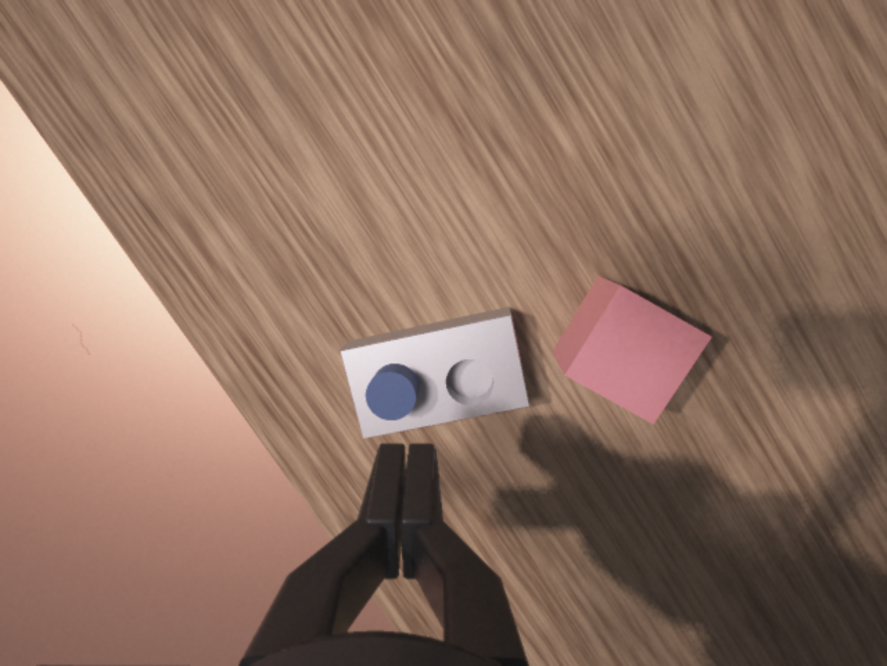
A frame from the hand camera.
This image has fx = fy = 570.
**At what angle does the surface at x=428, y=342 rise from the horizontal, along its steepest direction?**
0 degrees

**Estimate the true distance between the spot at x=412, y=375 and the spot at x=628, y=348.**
0.078 m

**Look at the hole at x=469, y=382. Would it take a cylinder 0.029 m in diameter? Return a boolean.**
false

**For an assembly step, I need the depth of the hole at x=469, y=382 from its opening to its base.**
0.010 m

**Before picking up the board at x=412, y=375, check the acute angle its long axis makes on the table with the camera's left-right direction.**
13 degrees

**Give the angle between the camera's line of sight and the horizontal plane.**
79 degrees

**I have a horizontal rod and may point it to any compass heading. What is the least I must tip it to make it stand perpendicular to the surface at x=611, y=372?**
90 degrees

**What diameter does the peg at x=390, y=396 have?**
0.018 m

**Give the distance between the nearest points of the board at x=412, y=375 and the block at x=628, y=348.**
0.013 m

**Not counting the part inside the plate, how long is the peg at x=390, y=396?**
0.013 m

